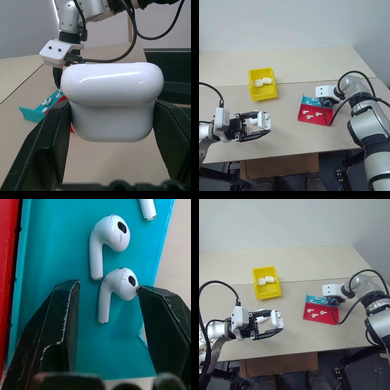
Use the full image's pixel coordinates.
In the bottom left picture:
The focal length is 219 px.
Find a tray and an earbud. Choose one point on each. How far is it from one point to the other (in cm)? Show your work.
Tray: pixel (58, 228), depth ≈ 9.8 cm
Earbud: pixel (115, 290), depth ≈ 10.6 cm
Gap in the image plane ≈ 3.9 cm
Depth gap = 10.6 − 9.8 = 0.8 cm
Total distance = √(gap in the image plane² + depth gap²) = √(3.9² + 0.8²) = 4.0 cm
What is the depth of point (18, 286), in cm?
8.6
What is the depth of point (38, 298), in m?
0.101
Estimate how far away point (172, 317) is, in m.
0.070
